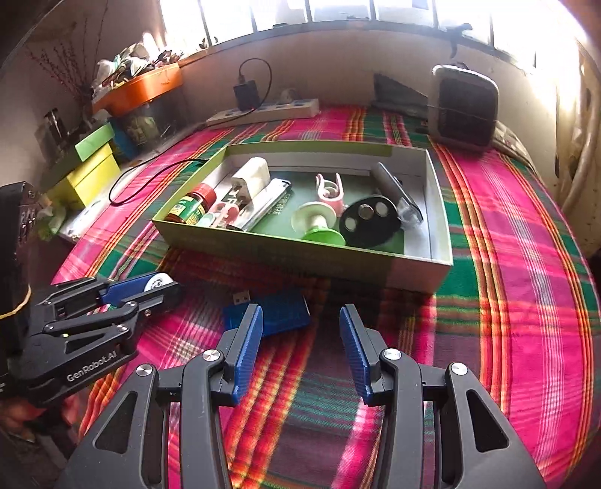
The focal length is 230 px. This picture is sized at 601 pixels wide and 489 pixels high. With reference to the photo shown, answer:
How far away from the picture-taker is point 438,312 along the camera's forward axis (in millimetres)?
129

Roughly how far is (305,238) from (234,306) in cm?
6.7

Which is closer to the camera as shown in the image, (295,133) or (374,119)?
(295,133)

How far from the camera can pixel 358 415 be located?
99mm

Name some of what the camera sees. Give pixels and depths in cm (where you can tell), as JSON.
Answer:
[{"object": "power strip", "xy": [263, 112], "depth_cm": 40.9}, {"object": "box", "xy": [301, 252], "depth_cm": 14.6}, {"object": "cloth", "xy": [526, 282]}, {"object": "heater", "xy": [466, 107], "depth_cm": 21.7}]

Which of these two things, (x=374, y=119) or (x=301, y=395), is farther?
(x=374, y=119)

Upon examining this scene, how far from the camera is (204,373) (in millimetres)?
66

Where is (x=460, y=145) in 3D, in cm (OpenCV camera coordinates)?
(24.9, -16.4, 26.4)

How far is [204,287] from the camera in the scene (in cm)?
17.0

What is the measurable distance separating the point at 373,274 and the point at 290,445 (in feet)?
0.375

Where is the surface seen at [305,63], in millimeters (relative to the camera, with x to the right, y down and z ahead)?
(15, -426, 395)

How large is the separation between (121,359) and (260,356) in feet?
0.274

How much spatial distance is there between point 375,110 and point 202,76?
0.468 m

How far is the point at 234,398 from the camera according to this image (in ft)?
0.209

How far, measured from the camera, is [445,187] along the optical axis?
21.1 cm

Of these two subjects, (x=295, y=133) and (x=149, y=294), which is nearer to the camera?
(x=149, y=294)

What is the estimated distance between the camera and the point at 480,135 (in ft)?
0.763

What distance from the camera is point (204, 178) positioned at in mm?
241
